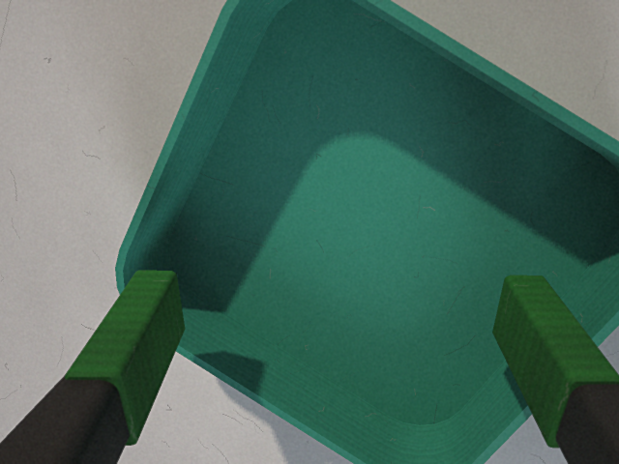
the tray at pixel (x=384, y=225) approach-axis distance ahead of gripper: 2.3 centimeters.
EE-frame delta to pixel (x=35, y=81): 8.2 centimeters to the left, 3.7 centimeters up, 5.1 centimeters forward.
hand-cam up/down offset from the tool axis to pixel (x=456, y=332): 1.9 centimeters down.
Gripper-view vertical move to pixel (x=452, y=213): Up.
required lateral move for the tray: Right.
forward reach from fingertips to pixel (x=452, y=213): 2.0 centimeters.
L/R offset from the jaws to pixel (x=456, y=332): 3.1 centimeters to the right.
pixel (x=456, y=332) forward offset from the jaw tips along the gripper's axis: 1.4 centimeters.
